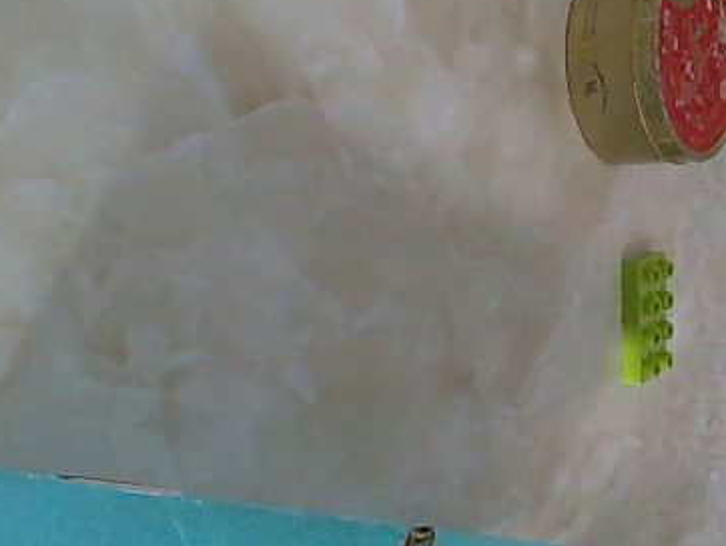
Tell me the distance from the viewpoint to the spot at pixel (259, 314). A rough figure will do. approx. 23 cm
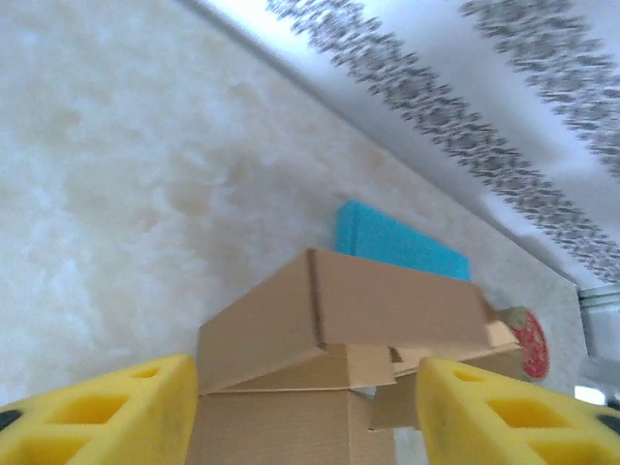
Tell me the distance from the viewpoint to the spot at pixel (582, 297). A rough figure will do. approx. 78 cm
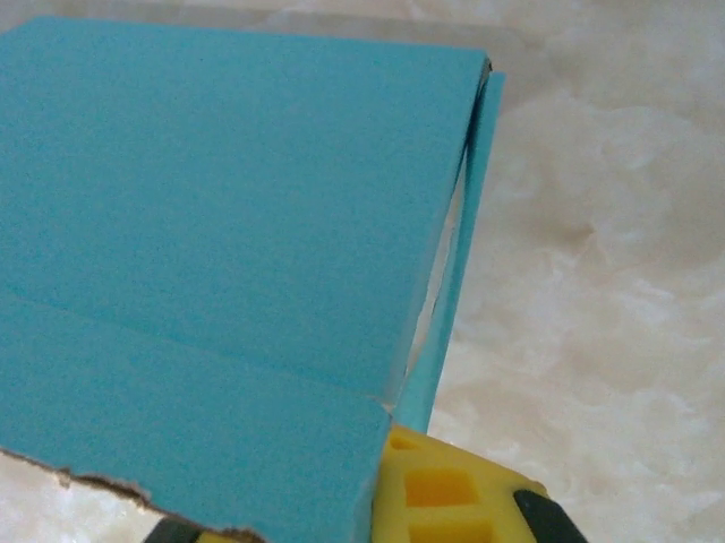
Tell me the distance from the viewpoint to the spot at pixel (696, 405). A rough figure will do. approx. 16 cm
